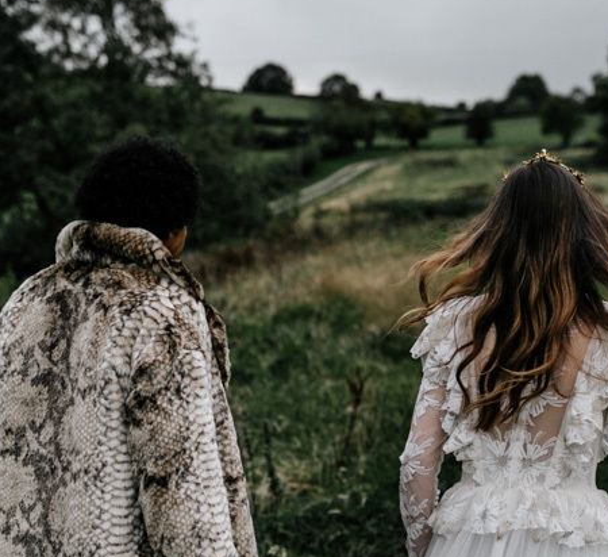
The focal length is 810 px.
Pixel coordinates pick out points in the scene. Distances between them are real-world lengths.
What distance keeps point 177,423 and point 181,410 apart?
0.03m

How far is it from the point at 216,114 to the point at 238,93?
3484 millimetres

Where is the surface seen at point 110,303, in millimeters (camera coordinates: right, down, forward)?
(-480, 62, 1990)

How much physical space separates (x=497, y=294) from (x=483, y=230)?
7.5 inches

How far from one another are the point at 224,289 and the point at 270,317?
6.17 feet

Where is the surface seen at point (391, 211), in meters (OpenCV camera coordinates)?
(2.75, -2.09, 25.74)

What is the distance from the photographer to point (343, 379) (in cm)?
783

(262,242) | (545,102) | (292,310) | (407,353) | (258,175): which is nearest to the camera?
(407,353)

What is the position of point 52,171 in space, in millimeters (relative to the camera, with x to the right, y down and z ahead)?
(-6371, -2697, 20590)

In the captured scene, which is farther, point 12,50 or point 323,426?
point 12,50

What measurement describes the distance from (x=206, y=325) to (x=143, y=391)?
0.91 ft

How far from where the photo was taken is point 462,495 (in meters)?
2.24

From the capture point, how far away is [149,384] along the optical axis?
6.23 ft

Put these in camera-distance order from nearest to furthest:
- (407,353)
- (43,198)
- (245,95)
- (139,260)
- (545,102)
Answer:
(139,260), (407,353), (43,198), (245,95), (545,102)

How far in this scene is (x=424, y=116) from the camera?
4713cm

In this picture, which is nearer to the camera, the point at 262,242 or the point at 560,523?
the point at 560,523

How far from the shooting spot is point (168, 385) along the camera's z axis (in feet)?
6.25

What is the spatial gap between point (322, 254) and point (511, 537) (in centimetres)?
1314

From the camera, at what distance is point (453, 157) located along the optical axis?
40.9 metres

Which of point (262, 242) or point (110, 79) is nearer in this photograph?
point (262, 242)

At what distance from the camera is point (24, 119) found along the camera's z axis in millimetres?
21563

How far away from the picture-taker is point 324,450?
5971 millimetres

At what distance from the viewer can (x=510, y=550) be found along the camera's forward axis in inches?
83.0
